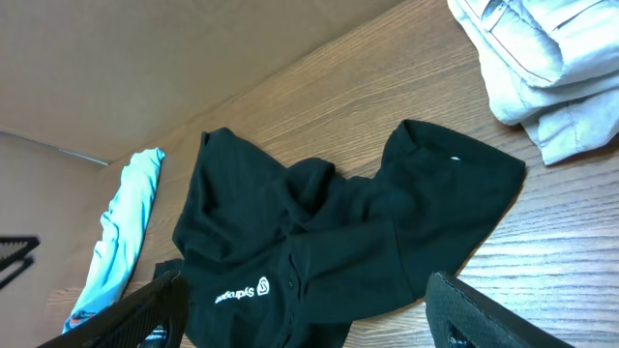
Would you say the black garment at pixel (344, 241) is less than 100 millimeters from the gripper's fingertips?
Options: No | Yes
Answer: No
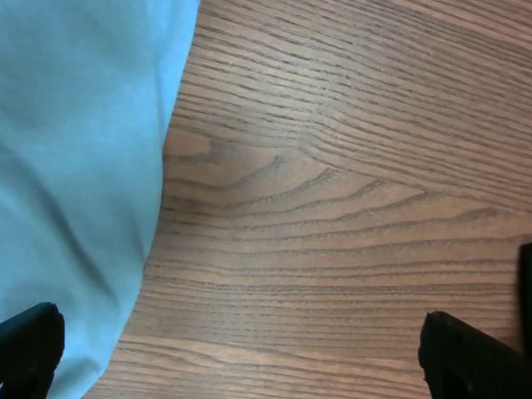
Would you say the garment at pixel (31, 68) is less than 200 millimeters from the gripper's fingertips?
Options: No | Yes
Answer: Yes
